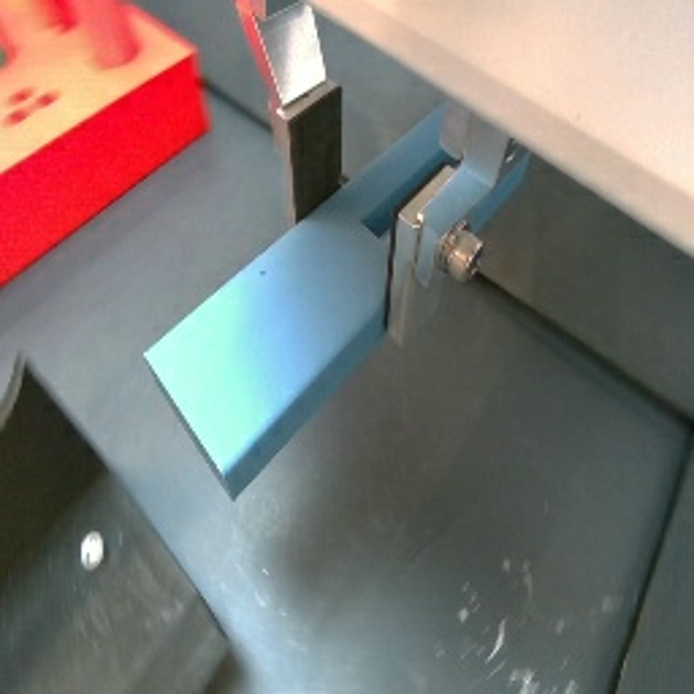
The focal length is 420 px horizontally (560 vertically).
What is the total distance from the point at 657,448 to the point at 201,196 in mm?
310

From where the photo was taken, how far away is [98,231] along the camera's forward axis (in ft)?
0.987

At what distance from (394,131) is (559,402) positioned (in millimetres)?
166

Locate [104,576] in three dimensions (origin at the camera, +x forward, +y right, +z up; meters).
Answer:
(0.187, -0.105, -0.077)

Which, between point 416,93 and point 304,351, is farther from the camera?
point 416,93

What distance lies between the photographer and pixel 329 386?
0.439ft

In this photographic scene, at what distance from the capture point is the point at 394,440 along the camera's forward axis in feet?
0.730

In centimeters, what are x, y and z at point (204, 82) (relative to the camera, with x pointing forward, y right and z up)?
(38.3, -12.3, 18.1)

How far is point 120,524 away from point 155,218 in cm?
17.4

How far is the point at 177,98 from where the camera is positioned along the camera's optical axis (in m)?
0.321

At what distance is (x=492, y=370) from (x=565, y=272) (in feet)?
0.192

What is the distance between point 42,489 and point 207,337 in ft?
0.378

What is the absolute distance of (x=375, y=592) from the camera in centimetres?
18.9

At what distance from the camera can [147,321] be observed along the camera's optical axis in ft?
0.861

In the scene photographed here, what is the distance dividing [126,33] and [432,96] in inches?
8.68

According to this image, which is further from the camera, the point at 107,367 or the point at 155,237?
the point at 155,237

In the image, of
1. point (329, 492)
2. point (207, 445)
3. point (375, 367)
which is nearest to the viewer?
point (207, 445)

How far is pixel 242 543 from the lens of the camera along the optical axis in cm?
20.0

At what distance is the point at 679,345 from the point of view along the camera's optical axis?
214 mm

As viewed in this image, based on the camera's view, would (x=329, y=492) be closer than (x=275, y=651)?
No

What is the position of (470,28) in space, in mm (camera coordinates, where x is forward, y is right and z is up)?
(67, 21, 38)

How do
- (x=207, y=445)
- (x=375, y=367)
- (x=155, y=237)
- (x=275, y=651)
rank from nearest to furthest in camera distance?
(x=207, y=445) → (x=275, y=651) → (x=375, y=367) → (x=155, y=237)

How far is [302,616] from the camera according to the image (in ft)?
0.608
